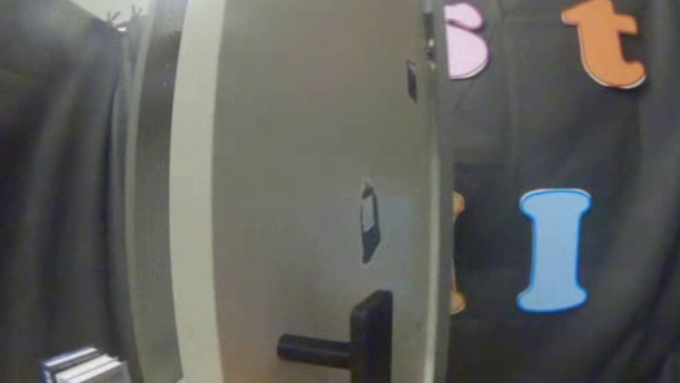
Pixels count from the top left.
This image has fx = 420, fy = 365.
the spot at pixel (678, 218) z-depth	22.5in
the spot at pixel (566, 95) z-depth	27.9in
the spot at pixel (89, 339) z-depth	36.3in
